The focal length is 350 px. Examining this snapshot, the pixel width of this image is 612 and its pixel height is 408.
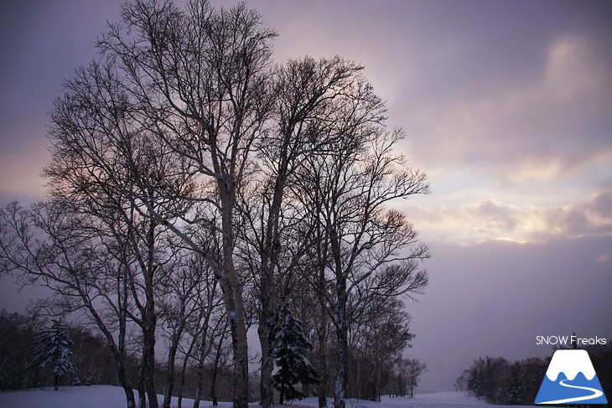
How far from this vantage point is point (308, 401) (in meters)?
32.2

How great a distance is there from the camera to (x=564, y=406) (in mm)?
3662

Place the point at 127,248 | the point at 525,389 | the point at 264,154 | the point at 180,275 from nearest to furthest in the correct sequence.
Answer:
1. the point at 264,154
2. the point at 127,248
3. the point at 180,275
4. the point at 525,389

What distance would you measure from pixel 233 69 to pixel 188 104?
4.64 feet

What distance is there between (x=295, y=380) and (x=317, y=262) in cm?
1705

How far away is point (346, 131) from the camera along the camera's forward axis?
1051cm

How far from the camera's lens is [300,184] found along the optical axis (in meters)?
11.4

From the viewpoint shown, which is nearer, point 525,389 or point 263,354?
point 263,354

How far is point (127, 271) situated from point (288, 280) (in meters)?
6.80

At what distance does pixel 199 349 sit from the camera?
24.3m

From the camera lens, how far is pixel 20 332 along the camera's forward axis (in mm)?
52719

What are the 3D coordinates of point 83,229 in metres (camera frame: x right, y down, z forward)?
(-7.81, 0.91, 12.13)

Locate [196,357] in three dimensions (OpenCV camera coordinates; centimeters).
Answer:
(-789, 1106, 2492)

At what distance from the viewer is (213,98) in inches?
334

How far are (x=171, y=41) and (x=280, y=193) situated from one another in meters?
4.69

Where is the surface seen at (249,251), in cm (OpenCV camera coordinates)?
(-199, 168, 1212)

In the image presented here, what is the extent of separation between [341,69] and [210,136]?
4.18m

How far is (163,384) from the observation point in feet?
261

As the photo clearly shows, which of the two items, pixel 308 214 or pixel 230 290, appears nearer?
pixel 230 290

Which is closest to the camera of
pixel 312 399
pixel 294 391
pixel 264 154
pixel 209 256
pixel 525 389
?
pixel 209 256

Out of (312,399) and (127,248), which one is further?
(312,399)

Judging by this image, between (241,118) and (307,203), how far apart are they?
4.52 meters

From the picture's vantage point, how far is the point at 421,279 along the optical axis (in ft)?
55.2
